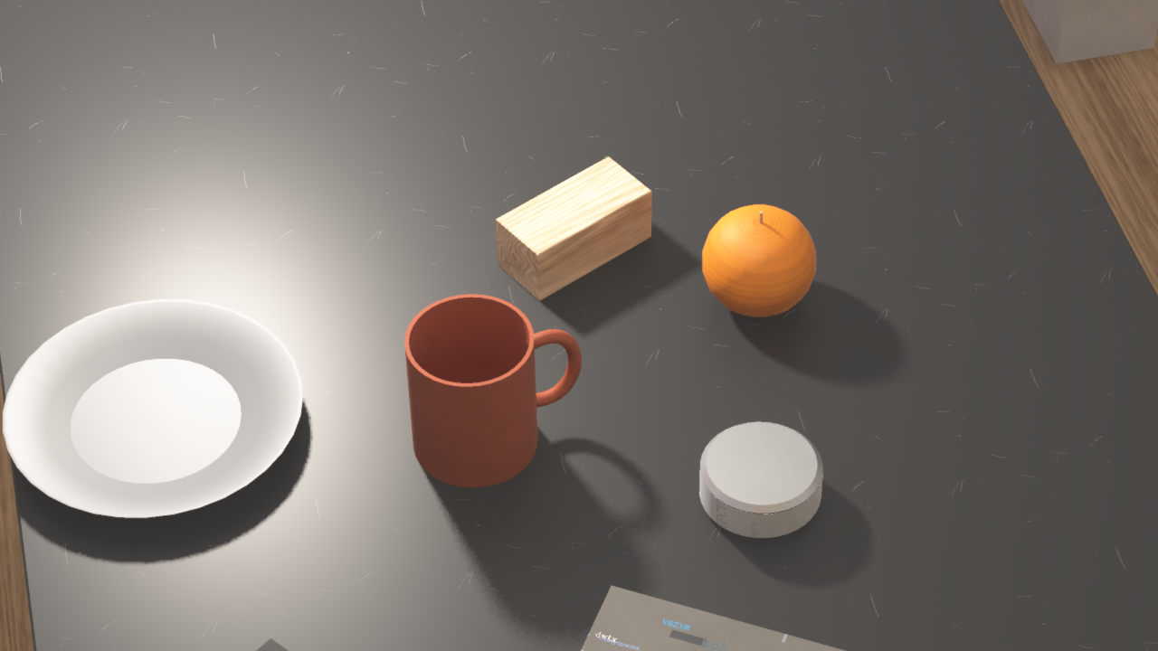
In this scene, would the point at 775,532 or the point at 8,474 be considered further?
the point at 8,474

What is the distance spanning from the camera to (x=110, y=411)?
204.0 cm

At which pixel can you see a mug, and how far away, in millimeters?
(484, 413), 1936 millimeters

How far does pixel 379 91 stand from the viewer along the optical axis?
2.292m

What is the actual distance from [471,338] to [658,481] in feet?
0.546

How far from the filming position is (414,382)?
6.371 ft

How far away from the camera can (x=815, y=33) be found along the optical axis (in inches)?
91.94

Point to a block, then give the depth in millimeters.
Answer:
[574,228], 2104 millimeters

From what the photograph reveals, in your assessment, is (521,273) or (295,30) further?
(295,30)

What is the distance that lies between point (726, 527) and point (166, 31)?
71.2 centimetres

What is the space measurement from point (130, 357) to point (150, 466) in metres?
0.109

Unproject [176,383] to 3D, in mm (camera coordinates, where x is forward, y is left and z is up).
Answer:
(2059, 293, -43)

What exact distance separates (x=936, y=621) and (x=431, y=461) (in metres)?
0.369

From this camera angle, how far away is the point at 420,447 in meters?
1.989

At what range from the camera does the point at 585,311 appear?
6.925ft

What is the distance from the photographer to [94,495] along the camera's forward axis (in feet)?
6.466

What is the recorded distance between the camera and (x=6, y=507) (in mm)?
3218

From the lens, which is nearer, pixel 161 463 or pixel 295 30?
pixel 161 463

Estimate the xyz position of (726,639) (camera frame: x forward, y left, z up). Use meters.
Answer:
(1.826, -0.095, -0.203)
